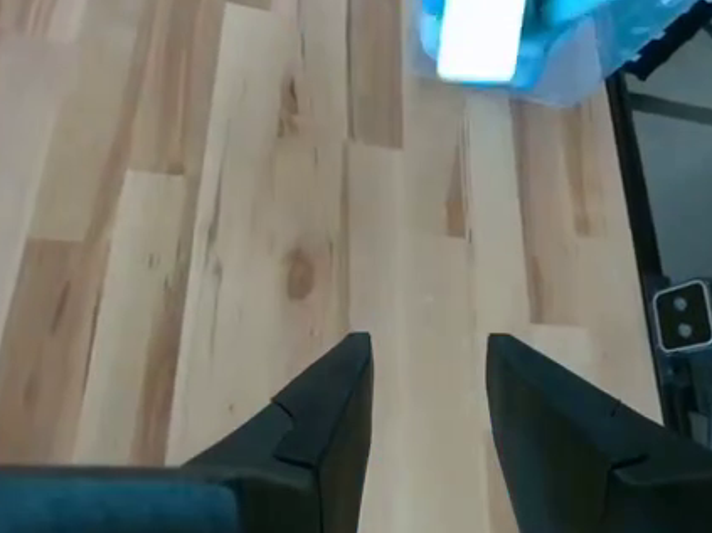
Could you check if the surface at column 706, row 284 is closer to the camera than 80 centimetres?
Yep

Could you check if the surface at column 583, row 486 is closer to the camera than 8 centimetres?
Yep

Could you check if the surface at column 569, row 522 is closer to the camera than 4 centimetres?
Nope

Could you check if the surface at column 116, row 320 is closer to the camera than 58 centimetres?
Yep

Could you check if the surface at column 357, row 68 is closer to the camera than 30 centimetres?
Nope

